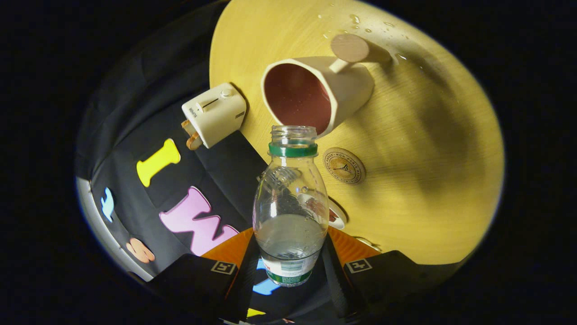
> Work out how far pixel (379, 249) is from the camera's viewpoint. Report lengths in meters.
About 0.397m
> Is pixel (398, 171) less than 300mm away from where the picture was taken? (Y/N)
Y
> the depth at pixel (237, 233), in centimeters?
About 56.4cm
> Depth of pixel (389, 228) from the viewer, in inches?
About 11.1in
